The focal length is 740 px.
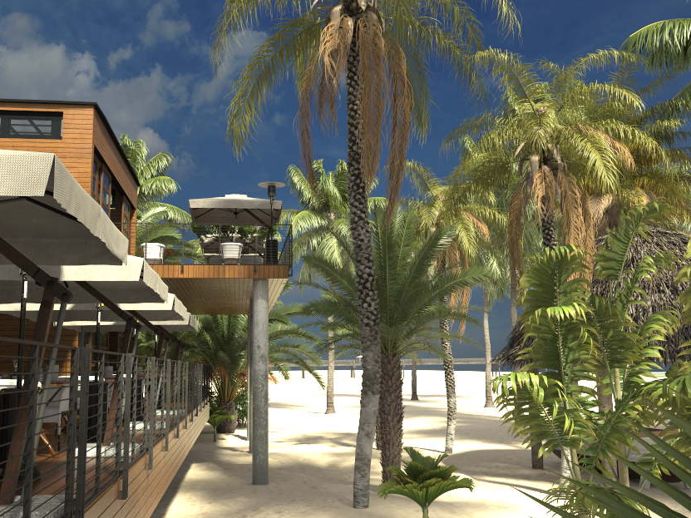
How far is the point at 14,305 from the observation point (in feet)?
32.0

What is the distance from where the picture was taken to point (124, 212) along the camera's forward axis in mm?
22803

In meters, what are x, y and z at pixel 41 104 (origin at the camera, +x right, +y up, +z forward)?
(-7.13, 3.62, 17.15)

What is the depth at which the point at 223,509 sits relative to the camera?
14168mm

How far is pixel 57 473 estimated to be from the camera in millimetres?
6219

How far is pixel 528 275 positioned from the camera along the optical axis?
8.26m

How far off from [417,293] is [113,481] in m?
9.62

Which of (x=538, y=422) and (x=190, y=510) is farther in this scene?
(x=190, y=510)

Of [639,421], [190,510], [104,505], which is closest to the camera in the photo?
[104,505]

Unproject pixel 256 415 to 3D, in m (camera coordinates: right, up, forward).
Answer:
(-2.11, -3.71, 17.50)

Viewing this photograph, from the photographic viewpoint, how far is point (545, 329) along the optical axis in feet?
26.3

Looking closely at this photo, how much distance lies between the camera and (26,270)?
4509 mm

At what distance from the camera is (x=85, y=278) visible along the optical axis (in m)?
6.67

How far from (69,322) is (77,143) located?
18.9 feet

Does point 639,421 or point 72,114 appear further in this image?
point 72,114

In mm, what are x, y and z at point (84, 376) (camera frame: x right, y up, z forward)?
(-1521, -683, 4285)

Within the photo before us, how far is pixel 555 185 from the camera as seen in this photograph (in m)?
16.3

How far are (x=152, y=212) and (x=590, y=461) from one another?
93.0 feet

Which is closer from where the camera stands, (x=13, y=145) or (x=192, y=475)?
(x=13, y=145)

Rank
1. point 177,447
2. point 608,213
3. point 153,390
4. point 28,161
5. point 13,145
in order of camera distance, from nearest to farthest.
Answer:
point 28,161
point 153,390
point 177,447
point 13,145
point 608,213

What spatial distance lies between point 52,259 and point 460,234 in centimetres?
1835

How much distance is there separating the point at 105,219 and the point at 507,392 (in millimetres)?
4425

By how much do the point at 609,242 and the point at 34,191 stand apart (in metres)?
7.87
